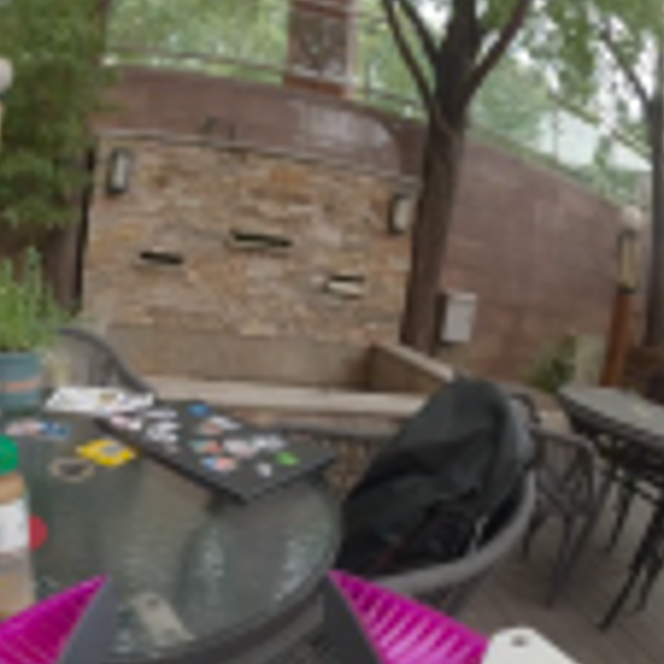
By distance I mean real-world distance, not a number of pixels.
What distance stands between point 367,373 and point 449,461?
3434 millimetres

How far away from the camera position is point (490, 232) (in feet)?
15.057

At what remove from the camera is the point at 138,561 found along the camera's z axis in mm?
484

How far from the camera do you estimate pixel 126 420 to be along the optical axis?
2.752 ft

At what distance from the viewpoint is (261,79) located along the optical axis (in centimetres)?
353.3

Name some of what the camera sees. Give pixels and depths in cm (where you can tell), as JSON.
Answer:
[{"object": "brick wall", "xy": [255, 243], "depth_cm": 371.8}, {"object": "round glass-topped patio table", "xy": [155, 549]}, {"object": "dark bag", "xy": [449, 478], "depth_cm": 77.1}]

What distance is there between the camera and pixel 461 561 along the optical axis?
64.6 cm

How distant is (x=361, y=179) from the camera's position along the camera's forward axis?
12.923ft

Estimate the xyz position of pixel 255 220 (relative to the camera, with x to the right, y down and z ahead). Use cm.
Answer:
(-53.5, -82.3, 368.7)

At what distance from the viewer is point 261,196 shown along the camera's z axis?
12.042ft

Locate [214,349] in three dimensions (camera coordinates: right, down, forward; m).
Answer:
(-0.868, 0.126, 3.759)

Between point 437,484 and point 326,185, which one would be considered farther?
point 326,185

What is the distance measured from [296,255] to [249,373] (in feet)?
3.170

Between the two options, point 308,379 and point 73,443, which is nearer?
point 73,443

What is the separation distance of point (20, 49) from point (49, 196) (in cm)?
101.3

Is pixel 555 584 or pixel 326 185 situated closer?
pixel 555 584

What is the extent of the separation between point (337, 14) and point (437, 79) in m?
0.954

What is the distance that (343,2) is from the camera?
3646 mm
